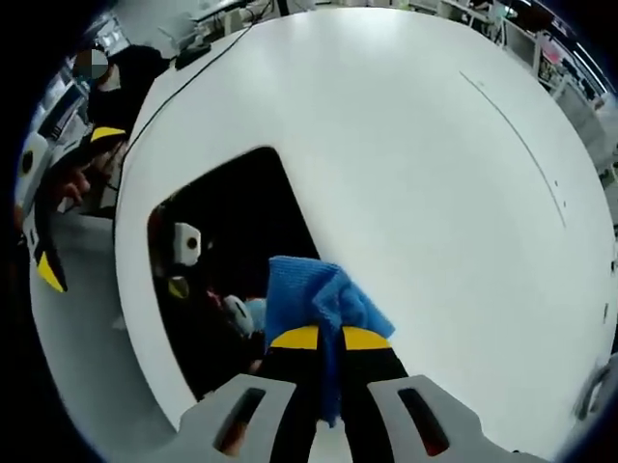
Query: What distance is the blue cleaning cloth located at x=314, y=299 from the camera at? Roughly is fine.
Result: approximately 113 millimeters
Query: Need depth of the spot at pixel x=231, y=116 from the camera. Roughly is fine.
Result: approximately 189 millimeters
Query: Estimate how far the blue cleaning cloth located at x=314, y=299 lies from the spot at pixel x=379, y=354 in the physical scene. Roughly is fine.
Result: approximately 51 millimeters
Query: delta depth the spot at pixel x=238, y=122 vs the spot at pixel x=177, y=265? Roughly is fine.
Result: approximately 38 millimeters
